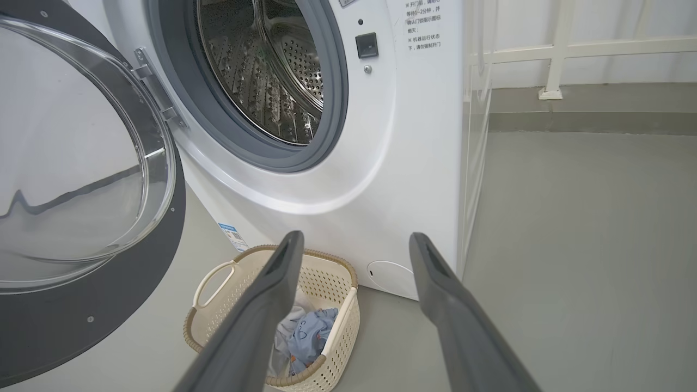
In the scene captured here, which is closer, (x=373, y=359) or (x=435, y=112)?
(x=435, y=112)

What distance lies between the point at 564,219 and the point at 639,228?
0.129 m

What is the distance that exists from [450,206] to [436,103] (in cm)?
12.4

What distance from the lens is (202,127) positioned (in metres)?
0.453

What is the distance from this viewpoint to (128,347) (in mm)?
563

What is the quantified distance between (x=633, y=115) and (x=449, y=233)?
2.769 feet

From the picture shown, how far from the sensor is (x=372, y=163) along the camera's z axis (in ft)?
1.120

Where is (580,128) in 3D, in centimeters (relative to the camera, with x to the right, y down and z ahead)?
(71.1, -20.7, 81.1)

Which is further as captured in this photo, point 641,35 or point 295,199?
point 641,35

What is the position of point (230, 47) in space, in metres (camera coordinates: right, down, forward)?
(-0.228, -0.282, 0.506)

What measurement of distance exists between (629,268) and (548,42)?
727mm

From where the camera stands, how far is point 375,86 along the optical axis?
11.25 inches

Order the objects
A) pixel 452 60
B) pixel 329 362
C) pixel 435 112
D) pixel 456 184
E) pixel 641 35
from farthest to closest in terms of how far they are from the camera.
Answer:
pixel 641 35 → pixel 329 362 → pixel 456 184 → pixel 435 112 → pixel 452 60

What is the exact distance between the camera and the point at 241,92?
0.524 m

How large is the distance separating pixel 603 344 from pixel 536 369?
111 millimetres

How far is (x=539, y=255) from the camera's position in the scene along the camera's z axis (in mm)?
525

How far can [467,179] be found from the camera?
311 millimetres

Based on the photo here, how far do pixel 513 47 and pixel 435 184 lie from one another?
2.845 ft

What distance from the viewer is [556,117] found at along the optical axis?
32.35 inches

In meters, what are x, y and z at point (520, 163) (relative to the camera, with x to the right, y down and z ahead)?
(0.491, -0.091, 0.770)

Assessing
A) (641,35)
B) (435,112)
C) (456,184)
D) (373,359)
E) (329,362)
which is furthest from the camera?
(641,35)

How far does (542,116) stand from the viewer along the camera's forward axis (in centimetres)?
83.4
